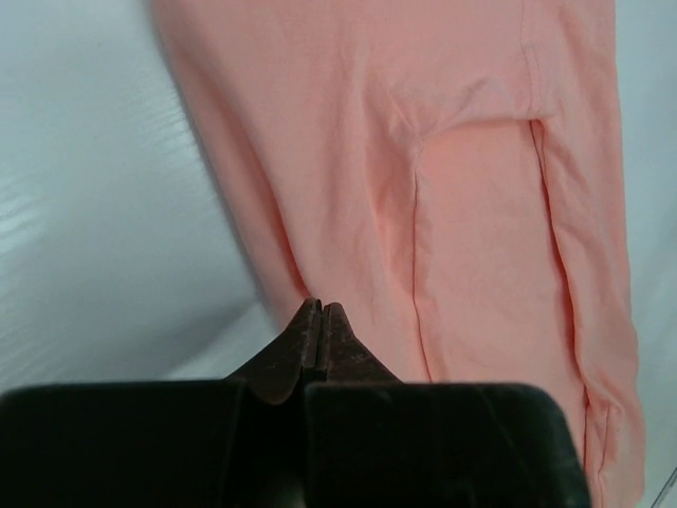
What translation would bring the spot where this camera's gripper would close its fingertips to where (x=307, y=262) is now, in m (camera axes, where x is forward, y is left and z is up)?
(0.014, 0.008, 0.015)

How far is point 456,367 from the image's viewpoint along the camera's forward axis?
0.23 metres

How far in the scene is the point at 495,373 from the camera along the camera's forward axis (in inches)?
9.75

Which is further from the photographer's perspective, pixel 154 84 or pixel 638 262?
pixel 638 262

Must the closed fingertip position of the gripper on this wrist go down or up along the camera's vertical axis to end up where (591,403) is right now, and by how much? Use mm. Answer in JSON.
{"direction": "down", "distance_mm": 91}

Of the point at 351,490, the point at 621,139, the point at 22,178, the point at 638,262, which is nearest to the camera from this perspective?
the point at 351,490

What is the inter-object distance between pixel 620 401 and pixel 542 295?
0.458 ft

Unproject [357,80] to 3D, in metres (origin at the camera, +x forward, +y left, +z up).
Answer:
(0.165, -0.006, 0.072)

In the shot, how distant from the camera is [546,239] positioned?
0.820ft

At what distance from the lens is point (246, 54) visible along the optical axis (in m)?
0.14

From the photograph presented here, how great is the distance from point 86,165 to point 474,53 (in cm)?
17.0

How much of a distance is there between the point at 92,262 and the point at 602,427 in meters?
0.36

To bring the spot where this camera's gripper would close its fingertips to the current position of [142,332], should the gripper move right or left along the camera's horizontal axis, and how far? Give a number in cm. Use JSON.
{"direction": "left", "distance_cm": 6.4}

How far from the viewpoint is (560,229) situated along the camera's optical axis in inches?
9.80

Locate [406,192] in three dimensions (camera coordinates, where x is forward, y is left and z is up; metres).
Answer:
(0.178, -0.028, 0.029)

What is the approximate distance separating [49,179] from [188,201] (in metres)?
0.04

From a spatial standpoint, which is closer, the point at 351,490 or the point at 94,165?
the point at 351,490

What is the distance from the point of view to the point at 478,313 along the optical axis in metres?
0.23

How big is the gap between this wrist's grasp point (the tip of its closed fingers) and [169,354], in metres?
0.06

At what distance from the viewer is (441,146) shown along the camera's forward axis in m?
0.20

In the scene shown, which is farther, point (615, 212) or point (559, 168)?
point (615, 212)

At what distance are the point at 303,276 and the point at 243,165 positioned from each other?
48 mm

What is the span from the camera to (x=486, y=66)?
0.20 meters

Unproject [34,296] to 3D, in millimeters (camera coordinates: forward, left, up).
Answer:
(126, 94, -11)

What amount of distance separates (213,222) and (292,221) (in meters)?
0.03

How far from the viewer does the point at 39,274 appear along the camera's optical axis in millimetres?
125

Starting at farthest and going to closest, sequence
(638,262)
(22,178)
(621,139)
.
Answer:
(638,262), (621,139), (22,178)
